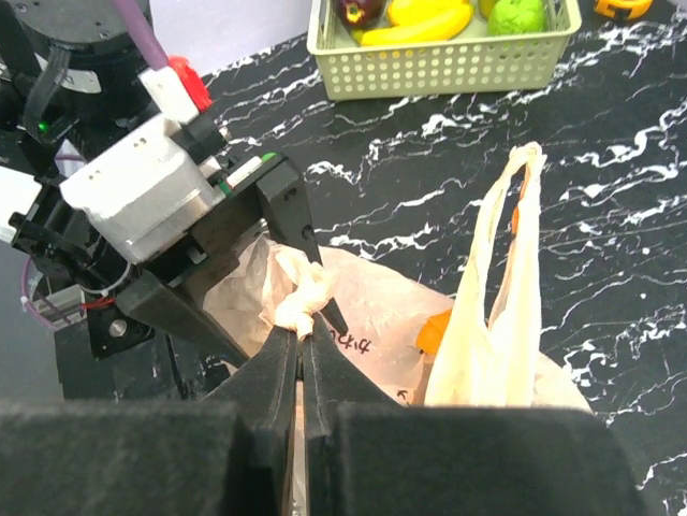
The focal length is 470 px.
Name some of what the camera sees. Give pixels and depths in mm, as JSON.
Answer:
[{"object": "light green basket", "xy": [436, 70], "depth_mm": 560}]

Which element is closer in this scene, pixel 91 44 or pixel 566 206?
pixel 91 44

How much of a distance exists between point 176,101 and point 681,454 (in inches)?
17.68

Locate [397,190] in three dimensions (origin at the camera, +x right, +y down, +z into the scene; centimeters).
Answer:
(6.0, -7.6, 53.7)

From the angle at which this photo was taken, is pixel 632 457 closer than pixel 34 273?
Yes

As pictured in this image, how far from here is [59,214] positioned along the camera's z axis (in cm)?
39.9

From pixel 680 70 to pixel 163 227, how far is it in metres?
0.642

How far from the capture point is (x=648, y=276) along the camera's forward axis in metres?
0.458

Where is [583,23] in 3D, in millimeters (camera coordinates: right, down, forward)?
(309, -304, 627)

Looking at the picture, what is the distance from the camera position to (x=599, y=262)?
0.470 metres

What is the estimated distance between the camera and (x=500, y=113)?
22.55 inches

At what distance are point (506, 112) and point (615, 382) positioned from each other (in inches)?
12.73

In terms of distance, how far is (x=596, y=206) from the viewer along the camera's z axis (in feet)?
1.638

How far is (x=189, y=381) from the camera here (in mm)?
463

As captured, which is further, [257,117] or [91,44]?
[257,117]

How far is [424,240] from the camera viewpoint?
1.650 ft

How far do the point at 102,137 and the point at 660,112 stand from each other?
1.905ft

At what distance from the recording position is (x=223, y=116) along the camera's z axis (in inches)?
24.74
